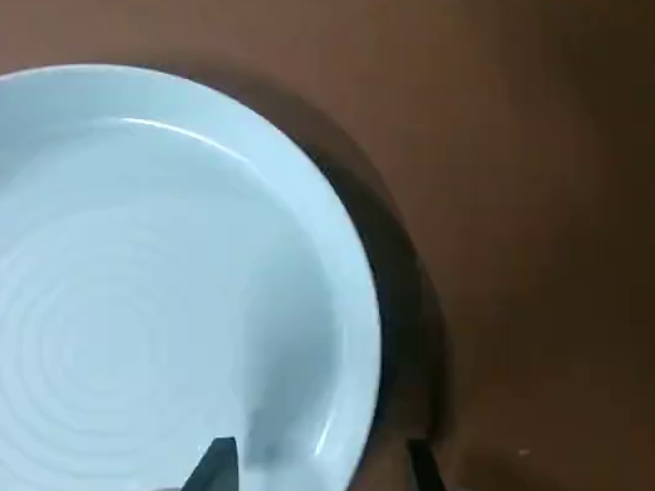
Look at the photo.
<question>Self-check: in my camera frame, up or down to aim at the light blue plate located at (136, 310)?</question>
<answer>up</answer>
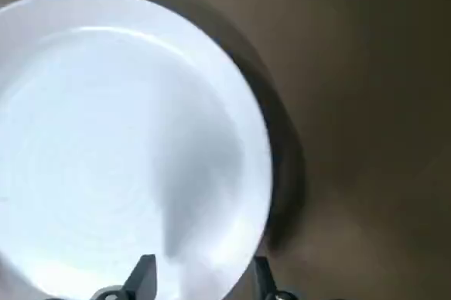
<question>Self-check: in my camera frame, up or down to aim at the round white plate located at (105, 153)?</question>
<answer>up</answer>
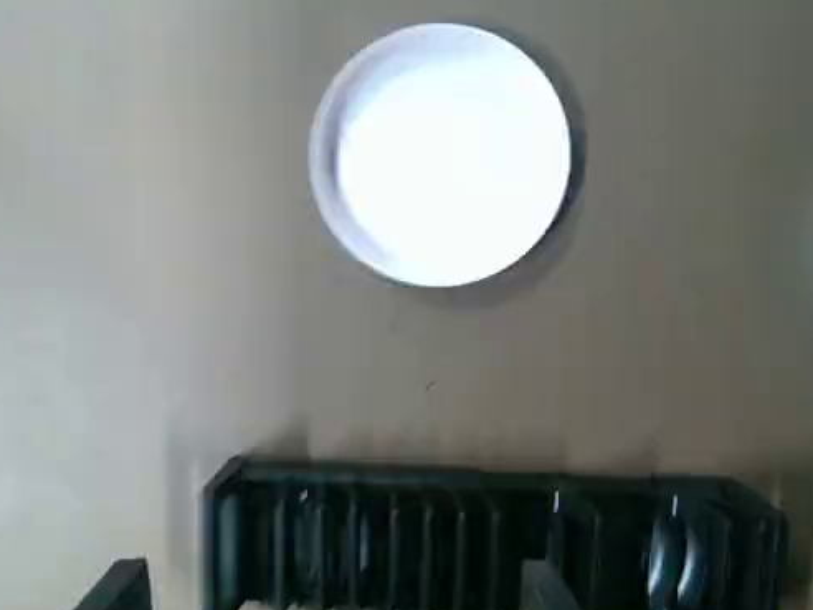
<question>Self-check: in my camera frame, up or down to aim at the small round white plate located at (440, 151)?</question>
<answer>up</answer>
